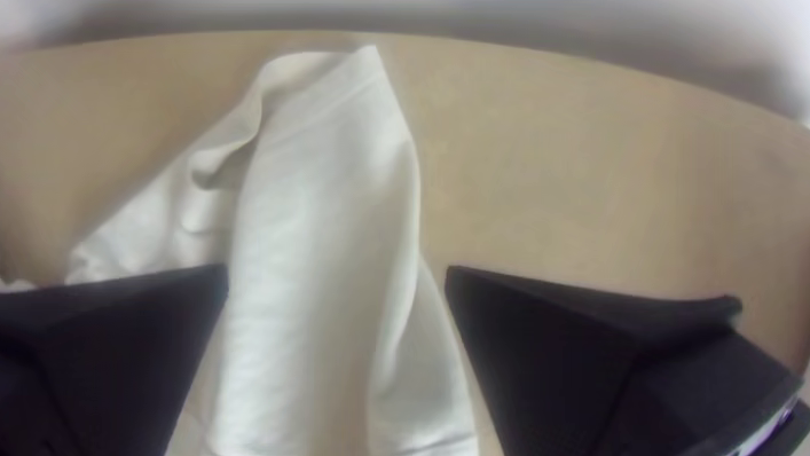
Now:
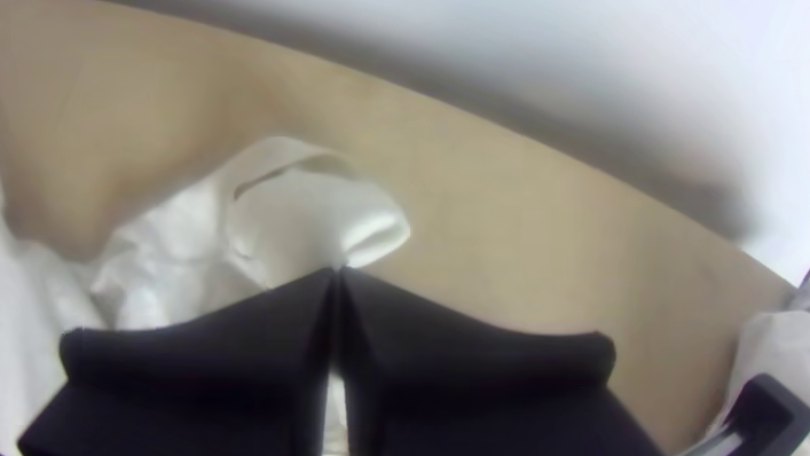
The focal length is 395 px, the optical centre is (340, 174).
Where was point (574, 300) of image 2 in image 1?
[613, 232]
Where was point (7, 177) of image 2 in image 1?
[1, 225]
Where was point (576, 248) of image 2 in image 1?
[603, 163]
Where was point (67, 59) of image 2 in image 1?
[44, 105]
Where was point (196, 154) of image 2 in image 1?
[149, 158]
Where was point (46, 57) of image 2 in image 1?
[28, 110]
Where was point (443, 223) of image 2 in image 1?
[418, 168]
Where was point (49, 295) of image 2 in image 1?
hidden
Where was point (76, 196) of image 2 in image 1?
[52, 227]
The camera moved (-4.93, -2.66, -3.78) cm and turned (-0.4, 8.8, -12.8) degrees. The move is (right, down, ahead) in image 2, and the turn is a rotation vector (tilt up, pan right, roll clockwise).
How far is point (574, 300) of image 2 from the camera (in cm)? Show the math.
Same point in image 1: (613, 232)
Lens distortion: too large to triangulate
Estimated depth: about 18.8 cm
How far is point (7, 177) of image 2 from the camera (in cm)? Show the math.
Same point in image 1: (1, 225)
Lens distortion: too large to triangulate
Estimated depth: about 21.6 cm
